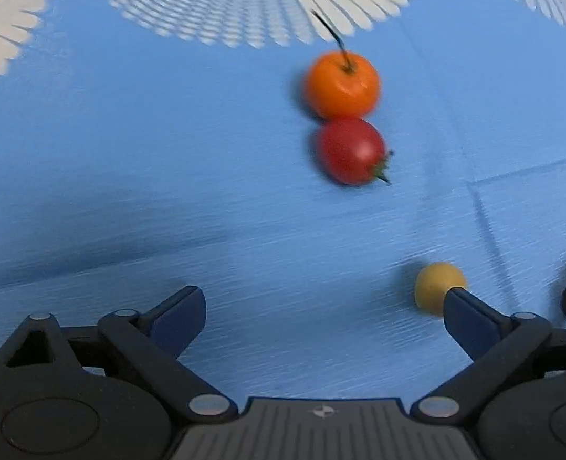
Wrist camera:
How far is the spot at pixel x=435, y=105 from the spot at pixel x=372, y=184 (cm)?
roughly 6.6 cm
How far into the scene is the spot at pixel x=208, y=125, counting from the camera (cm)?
roughly 19.3 cm
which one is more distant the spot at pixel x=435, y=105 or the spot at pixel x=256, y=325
the spot at pixel x=435, y=105
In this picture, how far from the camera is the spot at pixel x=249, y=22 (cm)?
roughly 21.5 cm
